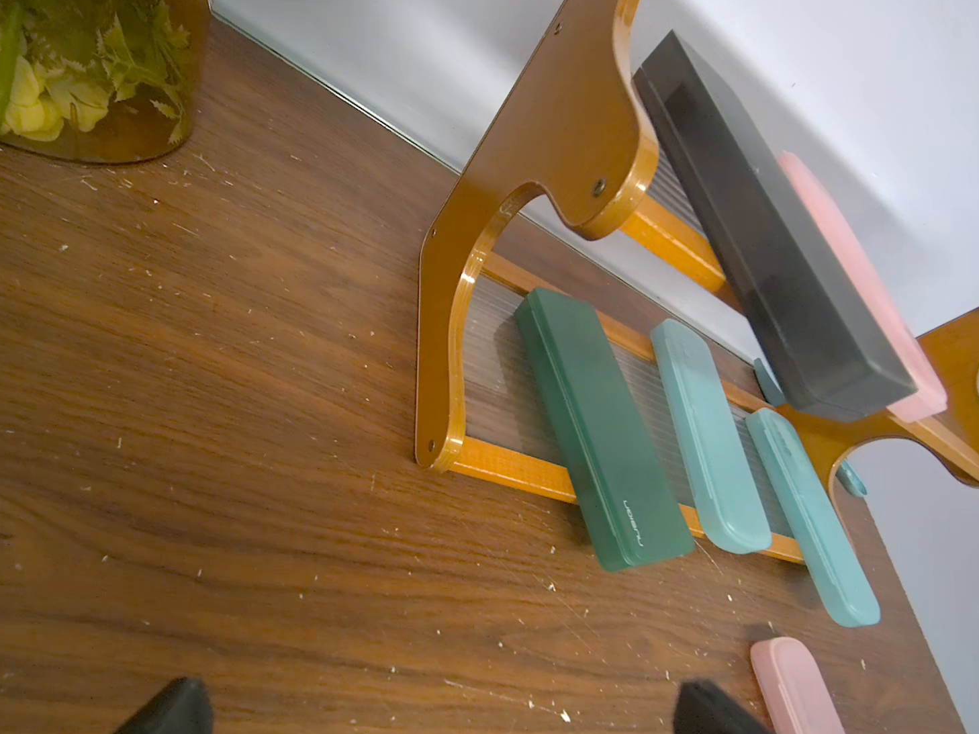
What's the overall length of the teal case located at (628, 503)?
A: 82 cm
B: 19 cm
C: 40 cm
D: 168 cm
B
